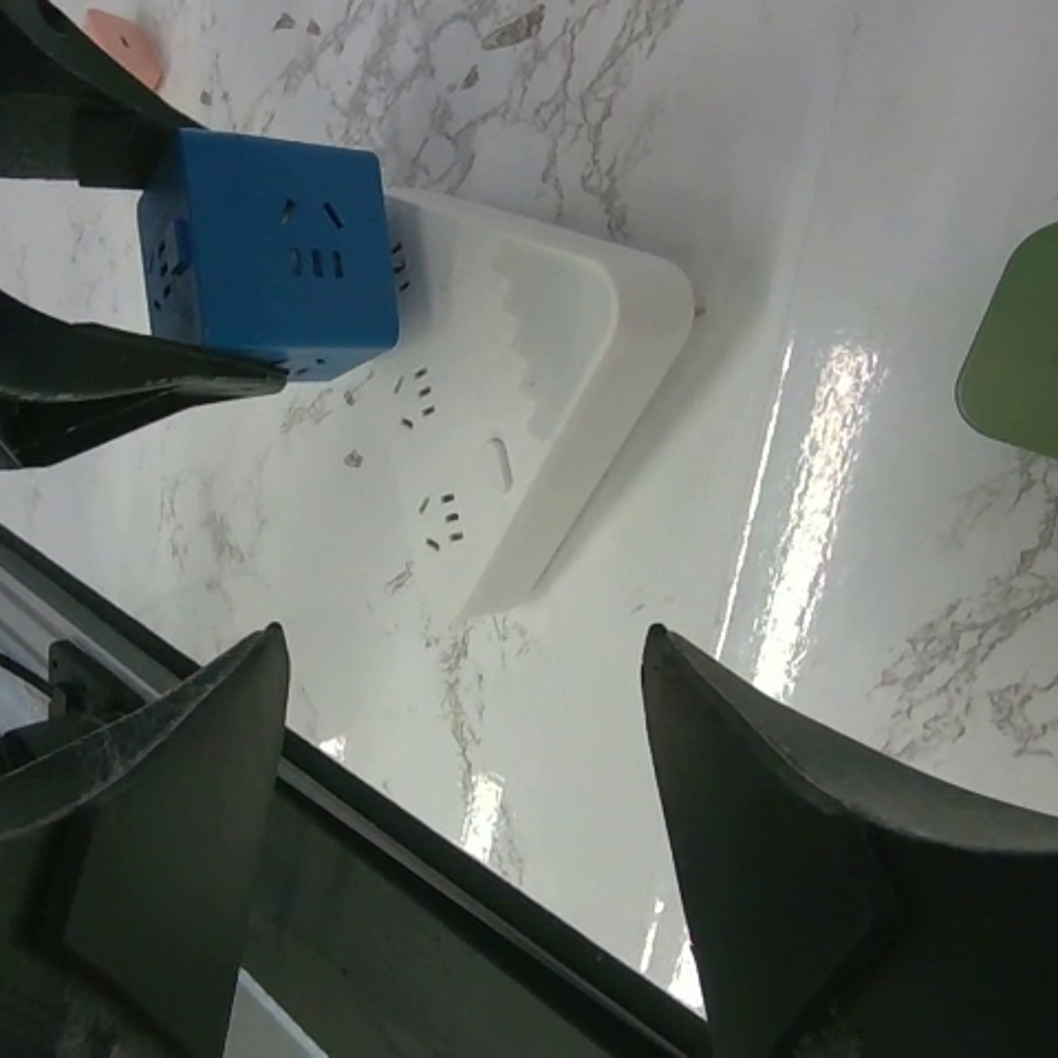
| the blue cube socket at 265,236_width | 7.6 centimetres |
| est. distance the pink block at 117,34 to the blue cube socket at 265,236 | 26.3 centimetres |
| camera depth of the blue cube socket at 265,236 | 23.4 centimetres |
